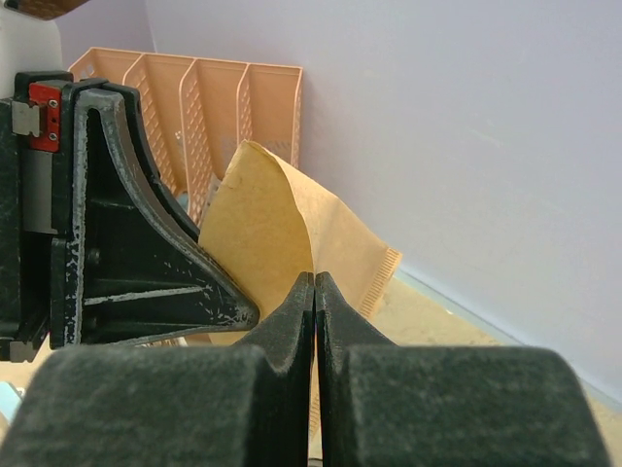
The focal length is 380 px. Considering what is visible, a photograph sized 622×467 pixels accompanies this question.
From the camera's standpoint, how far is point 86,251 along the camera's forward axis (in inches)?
5.43

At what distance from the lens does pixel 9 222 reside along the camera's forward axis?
0.119m

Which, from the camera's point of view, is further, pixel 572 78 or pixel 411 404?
pixel 572 78

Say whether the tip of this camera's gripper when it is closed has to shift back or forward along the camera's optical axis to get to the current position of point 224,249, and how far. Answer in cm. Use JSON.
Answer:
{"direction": "forward", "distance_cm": 1.9}

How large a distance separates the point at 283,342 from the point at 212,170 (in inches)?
26.61

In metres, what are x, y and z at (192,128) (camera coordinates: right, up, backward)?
(-0.195, 0.171, -0.595)

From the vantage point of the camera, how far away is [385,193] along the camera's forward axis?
0.623 m

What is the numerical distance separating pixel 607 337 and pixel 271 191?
57.6cm

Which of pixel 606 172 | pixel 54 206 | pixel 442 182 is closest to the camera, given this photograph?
pixel 54 206

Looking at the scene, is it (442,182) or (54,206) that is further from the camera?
(442,182)

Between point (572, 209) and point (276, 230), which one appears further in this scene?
point (572, 209)

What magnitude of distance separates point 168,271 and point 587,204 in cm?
47.4

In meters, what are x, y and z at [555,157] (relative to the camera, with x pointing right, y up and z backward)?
(0.273, 0.093, -0.434)

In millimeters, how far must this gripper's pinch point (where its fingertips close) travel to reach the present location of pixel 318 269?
4

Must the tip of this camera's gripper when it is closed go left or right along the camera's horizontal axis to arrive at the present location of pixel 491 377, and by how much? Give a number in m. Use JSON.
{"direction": "right", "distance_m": 0.016}

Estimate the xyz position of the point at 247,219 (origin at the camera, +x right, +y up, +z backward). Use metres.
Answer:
(-0.029, 0.008, -0.160)

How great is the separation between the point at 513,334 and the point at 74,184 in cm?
65.3

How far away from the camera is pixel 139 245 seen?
0.493ft

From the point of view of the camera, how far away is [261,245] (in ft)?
0.532

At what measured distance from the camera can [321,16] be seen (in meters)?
0.514

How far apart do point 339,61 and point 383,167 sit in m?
0.167

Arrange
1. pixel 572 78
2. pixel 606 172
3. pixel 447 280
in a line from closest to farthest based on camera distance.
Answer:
pixel 572 78 < pixel 606 172 < pixel 447 280

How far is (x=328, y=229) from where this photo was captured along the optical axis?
6.48 inches

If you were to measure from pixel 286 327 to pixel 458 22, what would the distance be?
451 millimetres

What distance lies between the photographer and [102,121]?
12.2cm

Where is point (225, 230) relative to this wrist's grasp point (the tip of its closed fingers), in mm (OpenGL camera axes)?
(-38, 19, -15)

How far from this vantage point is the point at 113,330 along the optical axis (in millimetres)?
160
